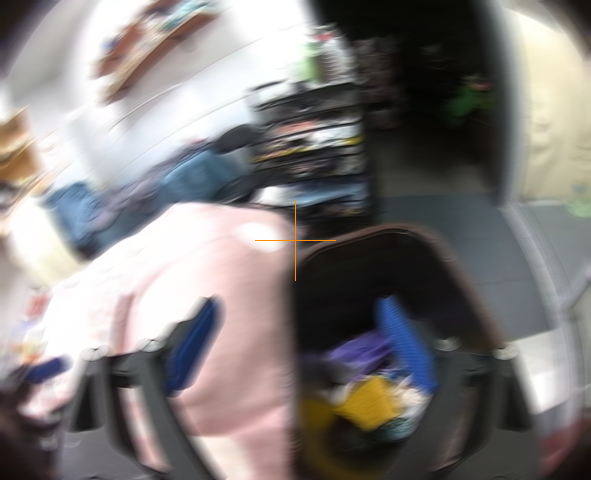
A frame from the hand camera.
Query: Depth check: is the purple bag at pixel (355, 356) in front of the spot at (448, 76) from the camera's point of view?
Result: yep
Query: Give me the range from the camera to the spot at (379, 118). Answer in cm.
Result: ~261.0 cm
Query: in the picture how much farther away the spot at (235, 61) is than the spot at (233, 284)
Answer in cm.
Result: ~71.0 cm
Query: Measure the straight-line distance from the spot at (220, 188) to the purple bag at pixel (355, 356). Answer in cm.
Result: ~114.1 cm
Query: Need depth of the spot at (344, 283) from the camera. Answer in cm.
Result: ~33.6 cm
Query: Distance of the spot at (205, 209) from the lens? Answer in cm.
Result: ~37.4 cm
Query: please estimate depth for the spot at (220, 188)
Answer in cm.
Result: ~122.0 cm
